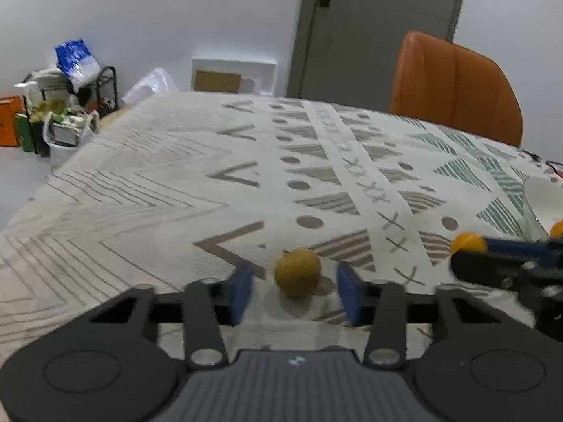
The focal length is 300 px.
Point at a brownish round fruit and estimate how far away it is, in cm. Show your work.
Pixel: (298, 271)
Endpoints: (273, 273), (321, 273)
Span in the image = 321 - 273 = 48 px
Actual span: about 2.5 cm
Depth = focal length * actual span / span in the image = 300 * 2.5 / 48 = 15.6 cm
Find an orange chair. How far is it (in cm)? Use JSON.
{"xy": [454, 87], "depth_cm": 69.4}
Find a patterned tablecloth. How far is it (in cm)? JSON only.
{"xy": [156, 177], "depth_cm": 22.7}
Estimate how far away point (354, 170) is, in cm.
28.2
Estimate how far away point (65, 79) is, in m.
1.22
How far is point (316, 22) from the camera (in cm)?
136.8
